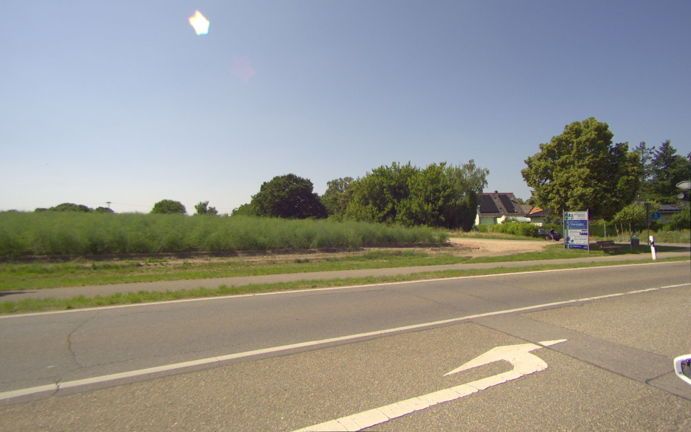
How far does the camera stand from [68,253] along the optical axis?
1589 centimetres

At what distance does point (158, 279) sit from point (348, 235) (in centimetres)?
1136

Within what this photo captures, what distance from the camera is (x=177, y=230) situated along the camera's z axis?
60.4ft

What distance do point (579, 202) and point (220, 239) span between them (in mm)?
23611

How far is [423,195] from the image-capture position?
59788 mm

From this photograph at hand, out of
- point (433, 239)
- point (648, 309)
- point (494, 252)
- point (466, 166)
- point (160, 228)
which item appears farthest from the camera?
point (466, 166)

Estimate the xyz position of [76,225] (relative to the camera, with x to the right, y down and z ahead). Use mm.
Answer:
(-13851, 329, 18101)

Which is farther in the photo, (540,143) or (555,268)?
(540,143)

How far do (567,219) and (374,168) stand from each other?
46.1m

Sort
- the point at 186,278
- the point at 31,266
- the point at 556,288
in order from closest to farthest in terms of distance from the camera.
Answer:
the point at 556,288 → the point at 186,278 → the point at 31,266

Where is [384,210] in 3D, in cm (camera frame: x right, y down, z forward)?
(665, -139, 6466)

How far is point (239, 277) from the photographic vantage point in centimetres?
1137

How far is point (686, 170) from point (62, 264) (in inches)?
4325

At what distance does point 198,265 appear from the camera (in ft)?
47.9

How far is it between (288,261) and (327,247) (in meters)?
3.83

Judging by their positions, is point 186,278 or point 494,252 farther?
point 494,252

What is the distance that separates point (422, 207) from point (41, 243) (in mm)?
50517

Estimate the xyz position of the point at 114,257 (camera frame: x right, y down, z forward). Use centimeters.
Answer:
(-999, 159, 1514)

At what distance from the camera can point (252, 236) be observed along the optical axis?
18318 mm

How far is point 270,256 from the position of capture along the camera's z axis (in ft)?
56.1

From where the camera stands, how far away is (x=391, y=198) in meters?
65.0

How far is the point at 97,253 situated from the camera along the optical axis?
14.9 meters

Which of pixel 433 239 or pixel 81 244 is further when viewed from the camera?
pixel 433 239
